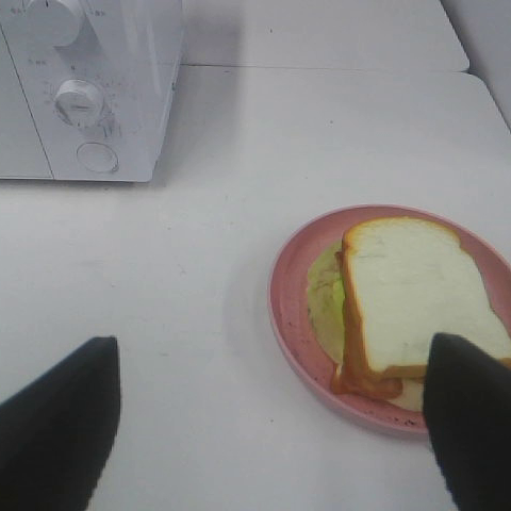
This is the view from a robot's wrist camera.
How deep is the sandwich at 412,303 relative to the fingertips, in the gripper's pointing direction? approx. 24.2 cm
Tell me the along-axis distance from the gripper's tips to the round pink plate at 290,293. approx. 29.5 cm
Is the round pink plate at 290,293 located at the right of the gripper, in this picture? yes
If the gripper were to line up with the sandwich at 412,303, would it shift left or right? right
